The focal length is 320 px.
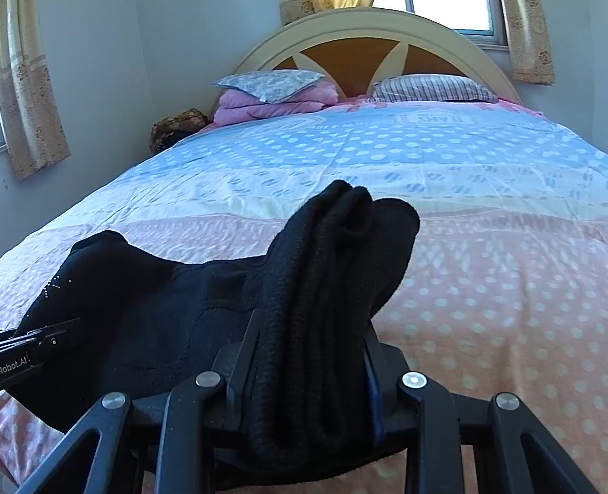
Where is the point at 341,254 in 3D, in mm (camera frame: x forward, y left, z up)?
(116, -14, -3)

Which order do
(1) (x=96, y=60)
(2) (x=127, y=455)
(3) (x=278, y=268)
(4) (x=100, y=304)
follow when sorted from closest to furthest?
(2) (x=127, y=455) → (3) (x=278, y=268) → (4) (x=100, y=304) → (1) (x=96, y=60)

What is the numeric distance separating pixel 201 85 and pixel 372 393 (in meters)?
2.224

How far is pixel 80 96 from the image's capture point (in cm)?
138.7

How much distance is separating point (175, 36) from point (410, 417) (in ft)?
7.869

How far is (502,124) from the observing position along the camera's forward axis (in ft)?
2.666

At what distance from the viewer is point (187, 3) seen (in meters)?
1.586

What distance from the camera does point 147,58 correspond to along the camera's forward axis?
1.835m

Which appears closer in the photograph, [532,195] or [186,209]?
[532,195]

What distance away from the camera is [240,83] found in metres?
1.387

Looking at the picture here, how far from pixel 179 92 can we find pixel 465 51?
1.857 m

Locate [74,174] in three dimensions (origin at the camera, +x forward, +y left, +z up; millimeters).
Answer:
(1428, 1292, 394)

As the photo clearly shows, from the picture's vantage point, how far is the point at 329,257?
0.359ft

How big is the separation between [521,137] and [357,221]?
0.828 metres

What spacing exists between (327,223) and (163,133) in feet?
6.297

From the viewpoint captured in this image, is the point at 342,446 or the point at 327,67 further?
the point at 327,67

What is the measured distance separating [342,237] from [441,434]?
0.077 m

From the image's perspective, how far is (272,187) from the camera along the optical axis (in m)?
0.565

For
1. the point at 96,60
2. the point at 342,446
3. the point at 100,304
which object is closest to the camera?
the point at 342,446

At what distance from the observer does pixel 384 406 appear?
0.228 feet

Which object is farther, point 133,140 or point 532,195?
point 133,140

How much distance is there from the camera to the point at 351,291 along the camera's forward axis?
10.7cm

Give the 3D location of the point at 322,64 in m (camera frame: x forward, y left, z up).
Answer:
(1.620, -0.105, 1.043)
